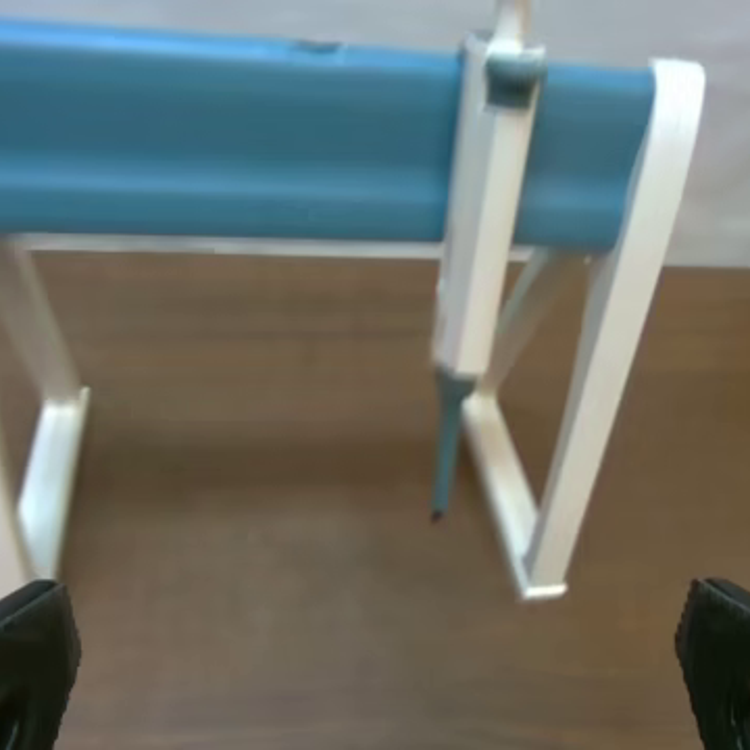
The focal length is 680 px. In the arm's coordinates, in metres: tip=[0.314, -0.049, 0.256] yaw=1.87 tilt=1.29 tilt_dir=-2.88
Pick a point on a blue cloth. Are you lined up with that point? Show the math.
Blue cloth: pixel (115, 132)
Spot straight below the gripper: below the image
Gap right in the image ≈ -0.094 m
Gap up in the image ≈ 0.180 m
Image right, in the arm's axes = (cos(yaw), sin(yaw)) = (cos(1.87), sin(1.87)) = (-0.295, 0.956)
Image up, in the arm's axes = (-sin(yaw), cos(yaw)) = (-0.956, -0.295)
Move = gap right × image right + gap up × image up = -0.094 × (-0.295, 0.956) + 0.180 × (-0.956, -0.295) = (-0.144, -0.143) m
New position = tip + move = (0.314, -0.049) + (-0.144, -0.143) = (0.170, -0.192) m
Length of the move = √((-0.144)² + (-0.143)²) = 0.203 m
Lined up (within 0.02 m)? 0.203 ≥ 0.02, so no
